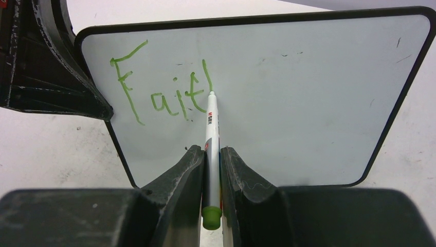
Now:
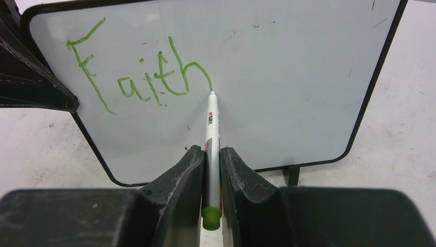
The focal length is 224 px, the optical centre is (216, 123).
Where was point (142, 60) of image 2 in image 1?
[175, 79]
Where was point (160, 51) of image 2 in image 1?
[193, 72]
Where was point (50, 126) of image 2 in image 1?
[77, 129]
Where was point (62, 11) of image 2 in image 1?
[111, 33]
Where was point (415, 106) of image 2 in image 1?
out of view
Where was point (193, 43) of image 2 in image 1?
[224, 67]
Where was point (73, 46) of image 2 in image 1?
[116, 62]
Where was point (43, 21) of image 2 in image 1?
[94, 40]
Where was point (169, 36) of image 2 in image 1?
[203, 59]
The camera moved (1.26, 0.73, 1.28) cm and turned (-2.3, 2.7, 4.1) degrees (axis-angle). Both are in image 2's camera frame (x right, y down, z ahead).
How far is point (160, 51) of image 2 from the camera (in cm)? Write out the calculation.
Match in image 1: (193, 72)
Lens distortion: small
Corrected for the turn = (193, 72) rotated by (2.3, -2.7, -4.1) degrees = (178, 64)
Shift in x = 178 - 160 = 18 px
Pixels from centre = 178 - 216 = -38 px
Depth = (focal length · move right - pixels from centre · move ahead) / shift = (224 · 1.26 - (-38) · 1.28) / 18 = (282.24 - (-48.64)) / 18 = 330.88 / 18 = 18.4 cm
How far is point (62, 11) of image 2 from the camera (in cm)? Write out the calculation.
Match in image 1: (111, 33)
Lens distortion: small
Corrected for the turn = (111, 33) rotated by (2.3, -2.7, -4.1) degrees = (89, 29)
Shift in x = 89 - 62 = 27 px
Pixels from centre = 89 - 216 = -127 px
Depth = (focal length · move right - pixels from centre · move ahead) / shift = (224 · 1.26 - (-127) · 1.28) / 27 = (282.24 - (-162.56)) / 27 = 444.8 / 27 = 16.5 cm
